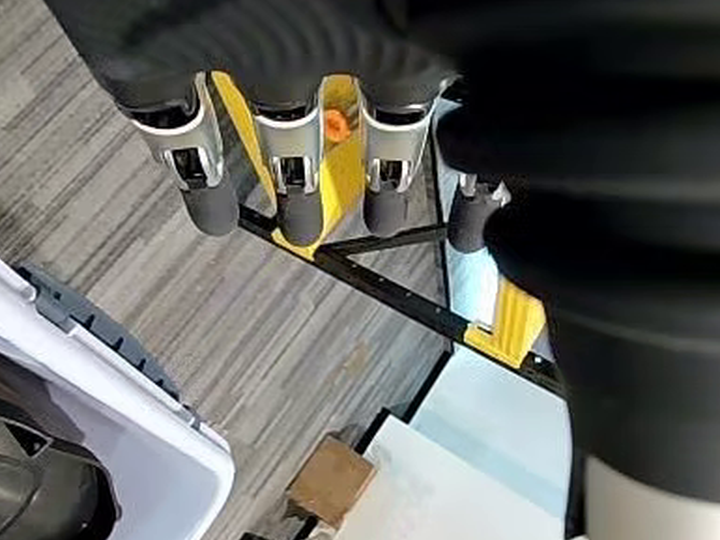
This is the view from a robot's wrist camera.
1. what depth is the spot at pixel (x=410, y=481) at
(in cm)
Roughly 190.2 cm.
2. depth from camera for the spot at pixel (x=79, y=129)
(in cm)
That's 74.2 cm.
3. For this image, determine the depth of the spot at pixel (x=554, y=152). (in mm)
I'd estimate 59 mm.
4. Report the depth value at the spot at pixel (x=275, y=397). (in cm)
135.3 cm, roughly.
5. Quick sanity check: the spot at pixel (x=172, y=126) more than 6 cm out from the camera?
yes
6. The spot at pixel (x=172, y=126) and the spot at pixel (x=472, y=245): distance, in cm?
Best guess: 9.8 cm.
